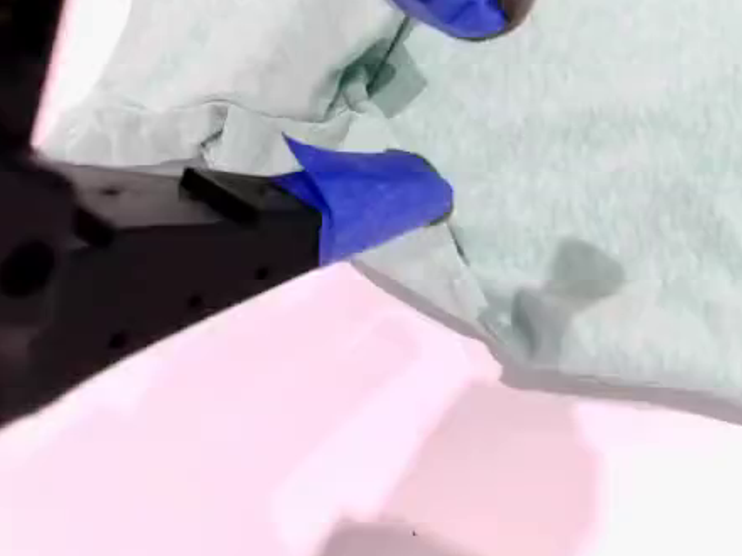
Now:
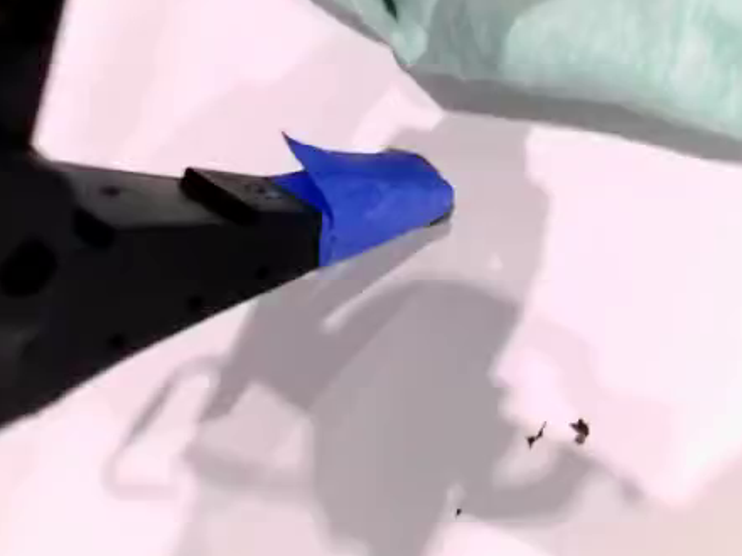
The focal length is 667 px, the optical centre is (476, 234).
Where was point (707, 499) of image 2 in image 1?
out of view
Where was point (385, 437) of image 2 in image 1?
out of view
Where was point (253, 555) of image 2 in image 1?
out of view
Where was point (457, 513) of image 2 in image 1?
out of view
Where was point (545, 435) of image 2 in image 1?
out of view
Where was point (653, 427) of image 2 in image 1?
out of view
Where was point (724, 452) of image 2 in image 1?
out of view
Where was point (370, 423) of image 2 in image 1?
out of view
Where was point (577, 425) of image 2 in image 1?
out of view
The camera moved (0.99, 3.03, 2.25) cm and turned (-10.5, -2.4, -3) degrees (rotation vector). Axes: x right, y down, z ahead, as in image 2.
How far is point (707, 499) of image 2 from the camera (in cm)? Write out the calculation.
Same point in image 1: out of view, so can't triangulate
Depth ≈ 7.2 cm
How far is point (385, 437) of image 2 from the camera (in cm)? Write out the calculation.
Same point in image 1: out of view, so can't triangulate
Depth ≈ 9.9 cm
